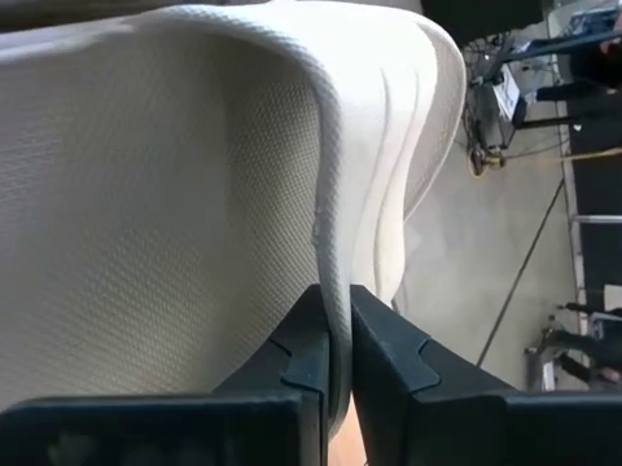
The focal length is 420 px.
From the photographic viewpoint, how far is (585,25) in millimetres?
2999

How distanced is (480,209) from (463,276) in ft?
1.77

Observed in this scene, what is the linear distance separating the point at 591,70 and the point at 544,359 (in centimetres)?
262.9

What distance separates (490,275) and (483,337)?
0.47 meters

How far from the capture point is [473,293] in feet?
9.80

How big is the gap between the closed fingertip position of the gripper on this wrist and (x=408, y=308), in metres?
2.36

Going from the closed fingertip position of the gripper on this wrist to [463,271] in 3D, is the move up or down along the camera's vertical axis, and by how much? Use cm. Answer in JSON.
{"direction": "down", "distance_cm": 24.0}

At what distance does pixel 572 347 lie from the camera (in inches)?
158.81

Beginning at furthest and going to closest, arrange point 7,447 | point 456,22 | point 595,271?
point 595,271 → point 456,22 → point 7,447

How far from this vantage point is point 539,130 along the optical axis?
3582 mm

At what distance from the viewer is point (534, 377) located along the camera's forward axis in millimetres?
4038

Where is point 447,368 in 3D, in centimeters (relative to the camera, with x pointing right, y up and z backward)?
(2.1, -2.1, -6.6)

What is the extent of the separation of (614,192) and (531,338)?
1829 millimetres

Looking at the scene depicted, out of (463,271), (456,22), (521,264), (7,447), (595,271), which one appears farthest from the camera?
(595,271)

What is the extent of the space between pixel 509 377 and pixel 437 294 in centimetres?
155.9

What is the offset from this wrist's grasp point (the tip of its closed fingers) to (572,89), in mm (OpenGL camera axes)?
(1928, 1081, -3012)

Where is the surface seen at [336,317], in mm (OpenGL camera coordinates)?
(5, -17, -86)

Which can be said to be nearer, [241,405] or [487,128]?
[241,405]

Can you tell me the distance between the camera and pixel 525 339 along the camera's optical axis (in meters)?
3.84

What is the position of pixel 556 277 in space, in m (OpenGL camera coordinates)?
(2.630, -0.478, -4.518)

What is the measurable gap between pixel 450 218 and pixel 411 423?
9.165ft

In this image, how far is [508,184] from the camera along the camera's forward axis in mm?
3448

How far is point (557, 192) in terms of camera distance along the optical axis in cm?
446.7

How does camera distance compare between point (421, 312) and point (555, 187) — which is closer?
point (421, 312)

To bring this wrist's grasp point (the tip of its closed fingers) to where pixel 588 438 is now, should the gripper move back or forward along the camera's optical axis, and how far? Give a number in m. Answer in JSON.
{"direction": "back", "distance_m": 0.073}

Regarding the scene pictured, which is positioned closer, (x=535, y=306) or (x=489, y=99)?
(x=489, y=99)

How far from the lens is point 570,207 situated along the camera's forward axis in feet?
15.38
